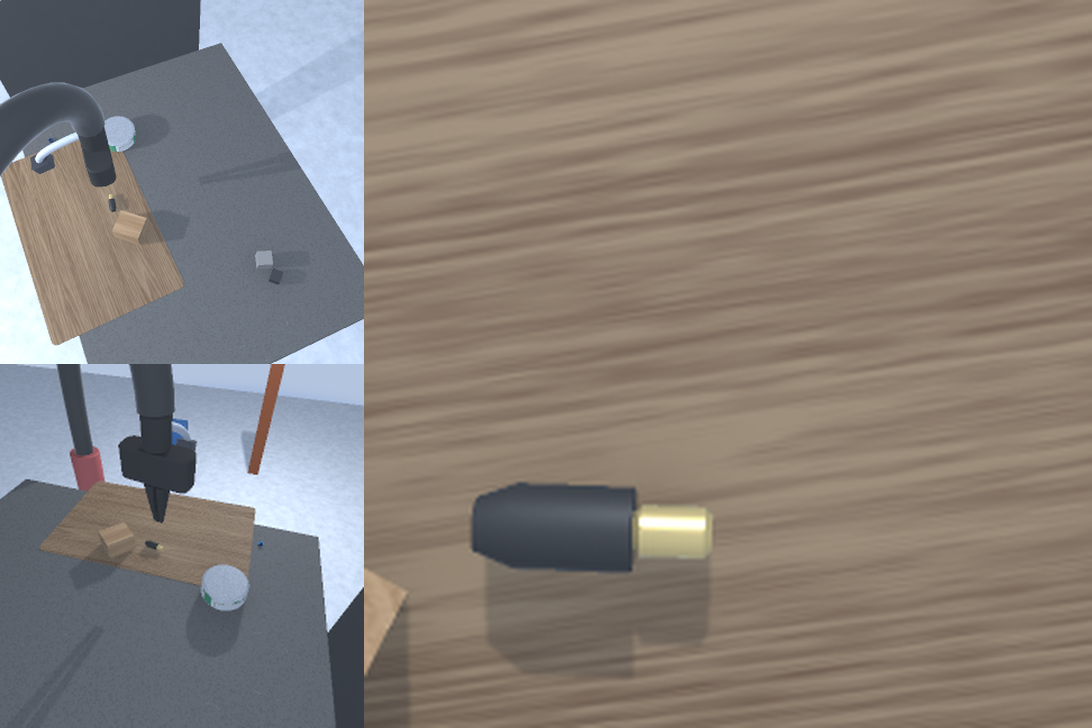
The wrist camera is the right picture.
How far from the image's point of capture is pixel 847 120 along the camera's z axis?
17.7 cm

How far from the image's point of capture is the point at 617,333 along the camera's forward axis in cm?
19.0

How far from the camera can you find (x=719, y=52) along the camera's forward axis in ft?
0.570

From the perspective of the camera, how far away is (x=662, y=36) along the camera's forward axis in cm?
17.3
